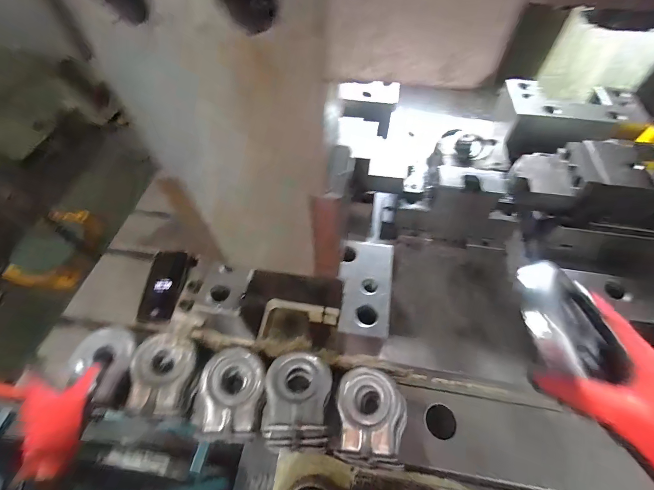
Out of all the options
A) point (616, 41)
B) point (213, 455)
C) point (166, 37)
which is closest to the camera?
point (166, 37)

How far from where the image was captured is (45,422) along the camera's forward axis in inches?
14.54

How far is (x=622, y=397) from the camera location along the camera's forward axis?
0.221 metres

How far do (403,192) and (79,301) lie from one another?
0.678m

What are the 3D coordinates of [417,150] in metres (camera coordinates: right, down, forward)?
(0.173, -0.179, 0.581)

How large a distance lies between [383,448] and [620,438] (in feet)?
0.926

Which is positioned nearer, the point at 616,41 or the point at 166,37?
the point at 166,37

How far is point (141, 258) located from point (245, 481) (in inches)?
33.54

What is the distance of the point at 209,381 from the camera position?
465mm

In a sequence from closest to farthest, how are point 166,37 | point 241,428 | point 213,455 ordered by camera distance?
point 166,37 < point 241,428 < point 213,455

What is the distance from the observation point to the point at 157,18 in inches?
4.42

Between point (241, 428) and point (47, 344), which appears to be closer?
point (241, 428)

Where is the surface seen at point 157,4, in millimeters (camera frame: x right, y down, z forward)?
(-60, -85, 109)

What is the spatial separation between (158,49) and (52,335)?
721 millimetres

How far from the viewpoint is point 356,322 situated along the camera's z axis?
366 millimetres

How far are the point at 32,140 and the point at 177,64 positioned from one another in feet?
7.827

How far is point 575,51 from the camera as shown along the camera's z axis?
3.108 ft

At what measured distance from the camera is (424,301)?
0.495 meters

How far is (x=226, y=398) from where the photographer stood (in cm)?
46.0

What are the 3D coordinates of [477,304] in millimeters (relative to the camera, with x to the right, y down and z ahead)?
(238, 95, 481)

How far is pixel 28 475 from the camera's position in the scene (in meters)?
0.334

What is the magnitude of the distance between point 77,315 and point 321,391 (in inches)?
20.88
